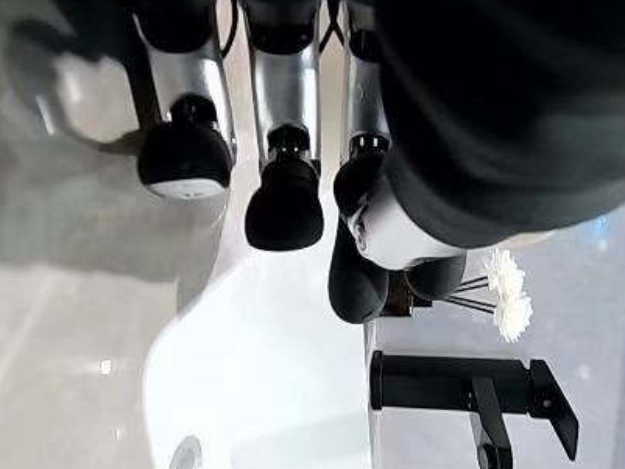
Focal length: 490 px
Measured in 3D, the distance from pixel (248, 262) to pixel (619, 237) is 16.8 inches.
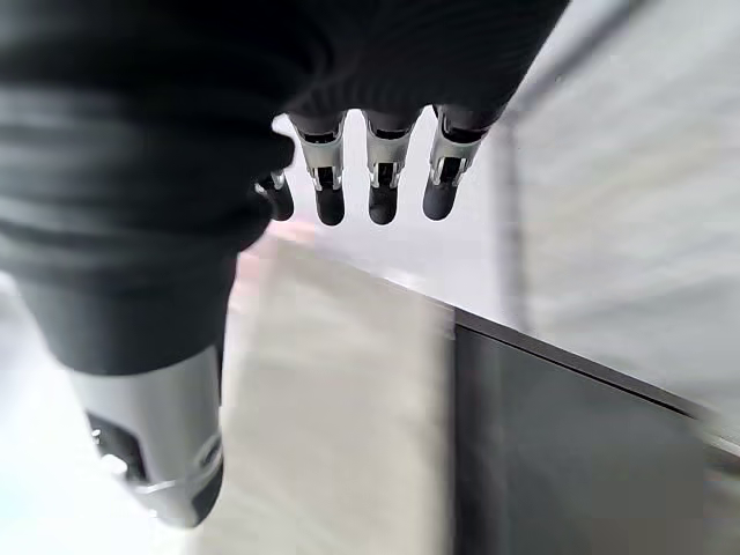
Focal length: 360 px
Measured in 3D, the distance from pixel (602, 208) to pixel (132, 483) is 45.4 inches.
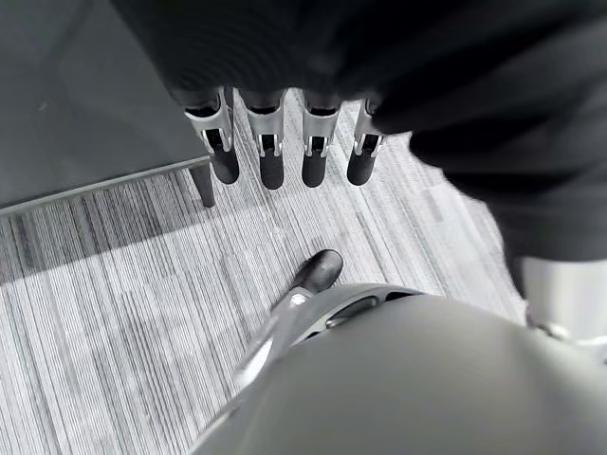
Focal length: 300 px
Measured in 3D, the distance from pixel (410, 308) to pixel (117, 206) is 23.8 inches.
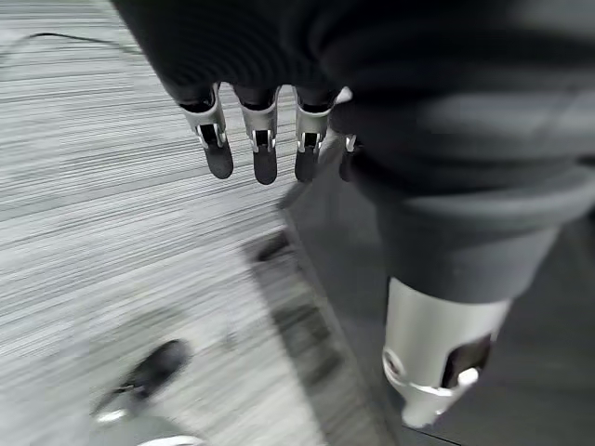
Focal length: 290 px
Measured in 3D, the distance from pixel (230, 160) to pixel (275, 419) is 24.7 inches.
